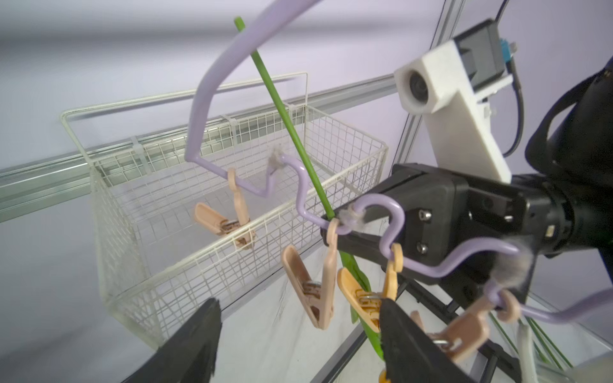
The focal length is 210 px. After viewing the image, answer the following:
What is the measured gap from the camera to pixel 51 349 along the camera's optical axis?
29.1 cm

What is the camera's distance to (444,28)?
501mm

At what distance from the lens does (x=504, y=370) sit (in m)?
0.40

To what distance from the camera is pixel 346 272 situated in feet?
0.47

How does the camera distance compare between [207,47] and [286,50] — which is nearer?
[207,47]

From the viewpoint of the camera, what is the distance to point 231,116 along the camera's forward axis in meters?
0.28

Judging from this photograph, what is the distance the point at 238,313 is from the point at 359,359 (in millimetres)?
265

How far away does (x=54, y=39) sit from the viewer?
165 mm

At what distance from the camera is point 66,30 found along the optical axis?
6.58 inches

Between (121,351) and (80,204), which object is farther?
(121,351)

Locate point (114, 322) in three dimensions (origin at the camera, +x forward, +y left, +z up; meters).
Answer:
(0.332, 0.290, -0.194)

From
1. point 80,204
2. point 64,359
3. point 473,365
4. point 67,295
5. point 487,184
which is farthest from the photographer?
point 473,365

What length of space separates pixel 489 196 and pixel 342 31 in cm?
32.6

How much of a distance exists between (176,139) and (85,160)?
0.08 m

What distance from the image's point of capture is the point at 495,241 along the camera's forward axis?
0.360 ft

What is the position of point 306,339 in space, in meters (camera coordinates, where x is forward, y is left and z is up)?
(0.445, -0.010, -0.292)

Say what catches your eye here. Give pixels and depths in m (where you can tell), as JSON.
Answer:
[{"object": "orange clip", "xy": [359, 294], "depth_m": 0.141}, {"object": "clothes hanger", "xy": [199, 108]}]

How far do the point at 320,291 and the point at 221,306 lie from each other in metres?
0.44
